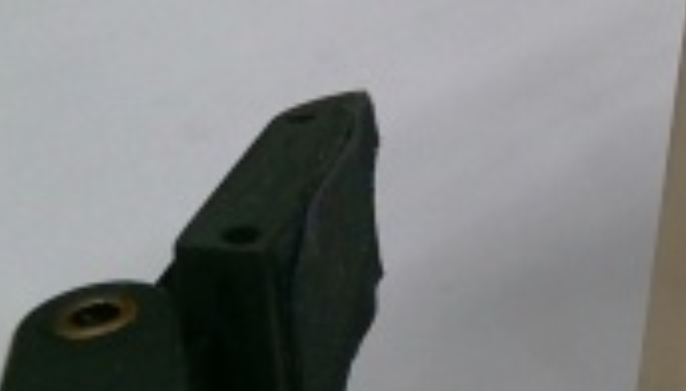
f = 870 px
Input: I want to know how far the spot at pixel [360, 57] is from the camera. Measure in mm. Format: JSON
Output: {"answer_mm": 319}
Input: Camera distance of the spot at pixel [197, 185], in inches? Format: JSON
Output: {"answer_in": 11.0}
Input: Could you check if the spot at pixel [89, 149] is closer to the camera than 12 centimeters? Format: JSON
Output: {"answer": false}
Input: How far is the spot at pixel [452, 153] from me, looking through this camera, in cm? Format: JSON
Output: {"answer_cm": 29.0}
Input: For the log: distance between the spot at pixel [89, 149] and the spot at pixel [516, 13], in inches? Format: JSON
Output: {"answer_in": 6.5}
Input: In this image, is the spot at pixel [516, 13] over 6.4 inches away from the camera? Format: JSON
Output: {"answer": true}
